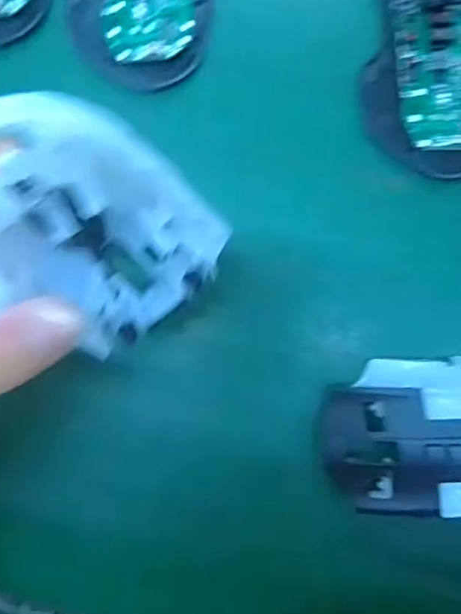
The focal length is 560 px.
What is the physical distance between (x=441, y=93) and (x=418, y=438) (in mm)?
169

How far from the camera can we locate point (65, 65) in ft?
0.912

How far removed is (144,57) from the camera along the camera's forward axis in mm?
275

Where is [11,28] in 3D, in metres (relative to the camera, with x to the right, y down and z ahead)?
(-0.115, -0.146, 0.278)

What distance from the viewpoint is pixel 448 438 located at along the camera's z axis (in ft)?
0.797

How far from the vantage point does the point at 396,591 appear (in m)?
0.281

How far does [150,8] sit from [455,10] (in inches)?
6.21

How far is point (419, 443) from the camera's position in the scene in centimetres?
24.6

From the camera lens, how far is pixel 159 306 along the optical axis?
0.704ft

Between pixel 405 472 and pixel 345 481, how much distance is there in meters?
0.027

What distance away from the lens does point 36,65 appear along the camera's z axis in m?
0.278

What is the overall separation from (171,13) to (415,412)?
22.7 centimetres

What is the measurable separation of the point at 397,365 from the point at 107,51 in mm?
213

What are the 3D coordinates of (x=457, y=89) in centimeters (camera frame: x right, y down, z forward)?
(11.5, -11.2, 27.7)

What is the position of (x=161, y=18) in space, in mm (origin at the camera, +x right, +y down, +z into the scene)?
(-36, -150, 275)

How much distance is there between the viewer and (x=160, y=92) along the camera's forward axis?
0.278 meters

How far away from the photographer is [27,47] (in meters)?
0.280
